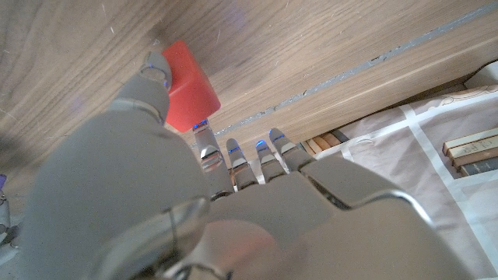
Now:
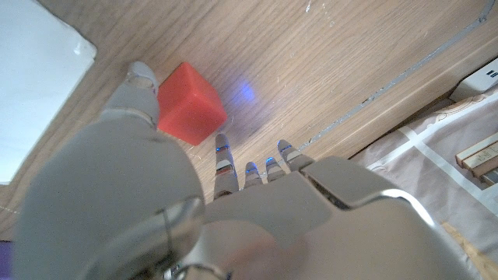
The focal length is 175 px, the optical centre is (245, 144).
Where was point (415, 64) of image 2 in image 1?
[445, 25]
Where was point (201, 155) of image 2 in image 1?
hidden
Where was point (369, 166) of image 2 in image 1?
[358, 138]
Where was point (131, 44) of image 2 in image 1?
out of view
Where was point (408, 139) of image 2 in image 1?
[404, 118]
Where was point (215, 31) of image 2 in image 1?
out of view
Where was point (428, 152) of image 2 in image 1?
[419, 134]
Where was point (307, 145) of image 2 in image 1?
[301, 98]
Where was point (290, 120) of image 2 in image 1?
[287, 59]
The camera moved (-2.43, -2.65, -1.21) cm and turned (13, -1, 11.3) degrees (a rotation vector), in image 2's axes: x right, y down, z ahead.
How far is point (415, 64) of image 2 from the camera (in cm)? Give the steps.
Same point in image 1: (445, 25)
Lens distortion: small, but non-square pixels can throw off triangulation
Depth ~ 28.3 cm
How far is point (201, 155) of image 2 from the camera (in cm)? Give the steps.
Same point in image 1: hidden, so can't triangulate
Depth ~ 24.0 cm
